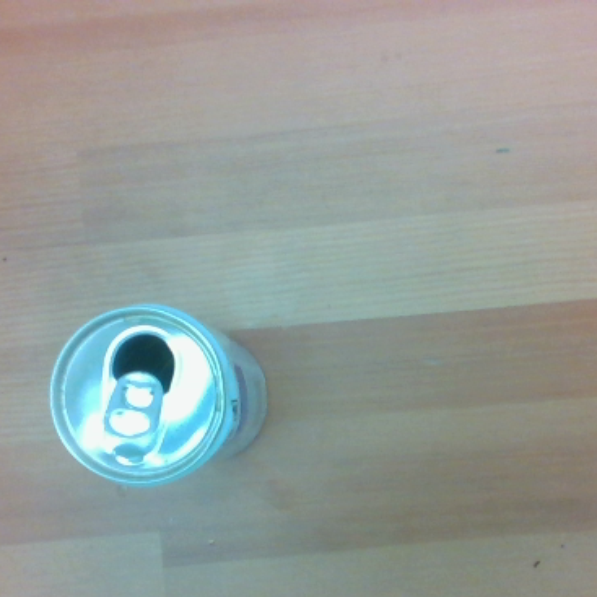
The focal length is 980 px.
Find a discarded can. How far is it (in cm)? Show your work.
Position in the image: (158, 394)
Edges: (119, 309), (190, 470)
Apparent size = √((190 - 119)² + (470 - 309)²) = 176 px
Physical size ≈ 5.5 cm
Depth = focal length × physical size / apparent size = 980 × 5.5 / 176 = 30.6 cm
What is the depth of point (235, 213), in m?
0.443
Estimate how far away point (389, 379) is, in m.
0.439
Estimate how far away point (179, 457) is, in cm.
30.2
